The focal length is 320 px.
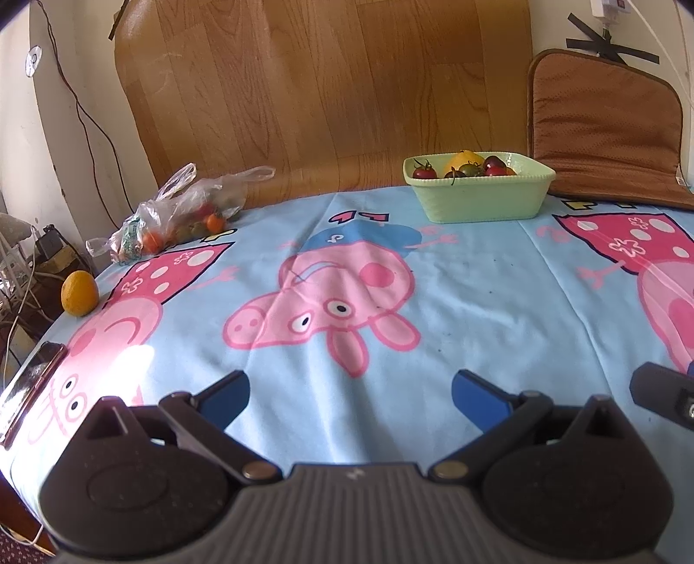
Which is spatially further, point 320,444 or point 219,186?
point 219,186

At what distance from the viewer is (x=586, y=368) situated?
0.153m

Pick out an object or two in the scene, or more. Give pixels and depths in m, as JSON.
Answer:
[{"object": "loose lemon", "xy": [79, 293], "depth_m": 0.320}]

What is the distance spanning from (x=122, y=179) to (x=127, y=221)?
24.5 cm

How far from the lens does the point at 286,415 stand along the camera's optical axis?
0.174m

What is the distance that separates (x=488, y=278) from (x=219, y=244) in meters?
0.345

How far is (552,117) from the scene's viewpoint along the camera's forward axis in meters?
0.392

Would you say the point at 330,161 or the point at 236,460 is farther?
the point at 330,161

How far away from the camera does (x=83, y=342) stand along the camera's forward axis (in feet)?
0.912

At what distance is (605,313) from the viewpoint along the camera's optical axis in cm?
18.0

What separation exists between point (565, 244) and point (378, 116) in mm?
356

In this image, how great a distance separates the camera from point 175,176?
465 mm

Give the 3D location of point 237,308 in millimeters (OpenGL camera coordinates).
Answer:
(-104, -9, -271)

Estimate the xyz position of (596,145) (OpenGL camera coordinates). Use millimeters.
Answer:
(416, 263, -395)

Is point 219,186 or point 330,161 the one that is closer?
point 219,186

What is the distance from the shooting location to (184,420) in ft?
0.243

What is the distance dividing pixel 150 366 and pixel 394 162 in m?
0.467

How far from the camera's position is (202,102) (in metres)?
0.469
